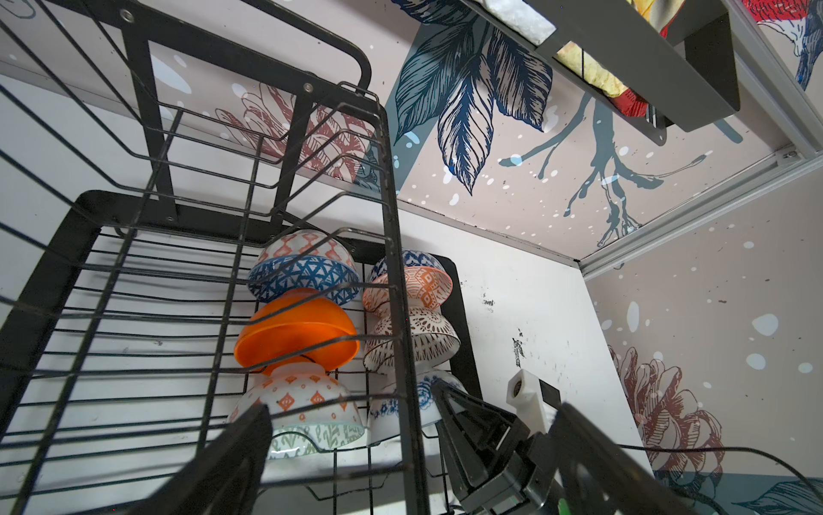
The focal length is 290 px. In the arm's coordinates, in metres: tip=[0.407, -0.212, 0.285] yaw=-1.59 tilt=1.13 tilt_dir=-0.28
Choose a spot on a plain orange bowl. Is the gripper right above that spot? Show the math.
Plain orange bowl: at (315, 322)
Where the gripper would land: (276, 450)
Offset right in the picture ≈ -0.005 m (measured parallel to the ground, though from here the point appears right of the landing spot)
Offset up in the picture ≈ 0.083 m
Picture right, in the arm's axes = (cos(yaw), sin(yaw)) = (cos(-1.59), sin(-1.59)) = (-0.019, -1.000)
Picture up, in the arm's axes = (-sin(yaw), cos(yaw)) = (1.000, -0.019)
Move = offset right × picture right + offset up × picture up = -0.005 × (-0.019, -1.000) + 0.083 × (1.000, -0.019) = (0.083, 0.003) m
Target = tip + move = (0.407, -0.212) + (0.083, 0.003) = (0.490, -0.209) m
Length of the move = √(0.083² + 0.003²) = 0.083 m
Lined up (within 0.02 m)? 0.083 ≥ 0.02, so no
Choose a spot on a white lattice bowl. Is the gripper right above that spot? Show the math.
White lattice bowl: at (330, 419)
Where the gripper would land: (276, 450)
Offset right in the picture ≈ 0.019 m
Offset up in the picture ≈ 0.015 m
Picture right, in the arm's axes = (cos(yaw), sin(yaw)) = (cos(-1.59), sin(-1.59)) = (-0.019, -1.000)
Picture up, in the arm's axes = (-sin(yaw), cos(yaw)) = (1.000, -0.019)
Move = offset right × picture right + offset up × picture up = 0.019 × (-0.019, -1.000) + 0.015 × (1.000, -0.019) = (0.015, -0.019) m
Target = tip + move = (0.407, -0.212) + (0.015, -0.019) = (0.422, -0.231) m
Length of the move = √(0.015² + (-0.019)²) = 0.024 m
Lined up (within 0.02 m)? 0.024 ≥ 0.02, so no
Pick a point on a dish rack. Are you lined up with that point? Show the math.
Dish rack: at (124, 381)
Where the gripper would land: (276, 450)
Offset right in the picture ≈ -0.140 m
Offset up in the picture ≈ 0.047 m
Picture right, in the arm's axes = (cos(yaw), sin(yaw)) = (cos(-1.59), sin(-1.59)) = (-0.019, -1.000)
Picture up, in the arm's axes = (-sin(yaw), cos(yaw)) = (1.000, -0.019)
Move = offset right × picture right + offset up × picture up = -0.140 × (-0.019, -1.000) + 0.047 × (1.000, -0.019) = (0.050, 0.139) m
Target = tip + move = (0.407, -0.212) + (0.050, 0.139) = (0.457, -0.073) m
Length of the move = √(0.050² + 0.139²) = 0.148 m
Lined up (within 0.02 m)? 0.148 ≥ 0.02, so no
